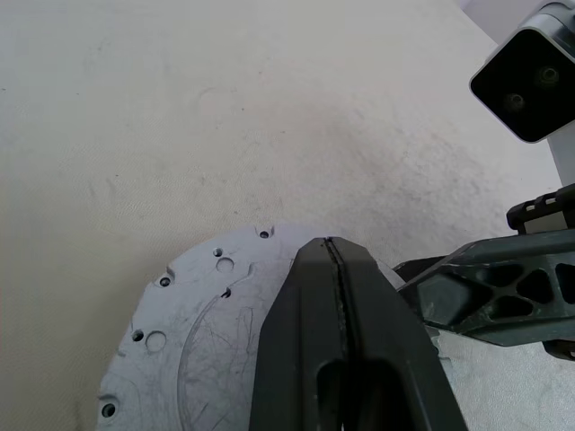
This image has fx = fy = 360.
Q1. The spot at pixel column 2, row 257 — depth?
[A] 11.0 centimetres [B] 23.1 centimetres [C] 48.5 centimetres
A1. A

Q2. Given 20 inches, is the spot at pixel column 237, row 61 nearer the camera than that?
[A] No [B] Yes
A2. B

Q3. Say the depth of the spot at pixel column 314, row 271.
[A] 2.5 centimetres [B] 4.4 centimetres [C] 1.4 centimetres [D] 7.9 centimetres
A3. D

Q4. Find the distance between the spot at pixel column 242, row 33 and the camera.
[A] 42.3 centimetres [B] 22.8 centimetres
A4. B

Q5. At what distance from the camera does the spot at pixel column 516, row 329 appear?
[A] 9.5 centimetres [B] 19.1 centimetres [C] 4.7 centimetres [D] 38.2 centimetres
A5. A

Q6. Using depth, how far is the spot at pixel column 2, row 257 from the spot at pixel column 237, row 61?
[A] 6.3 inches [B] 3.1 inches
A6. A

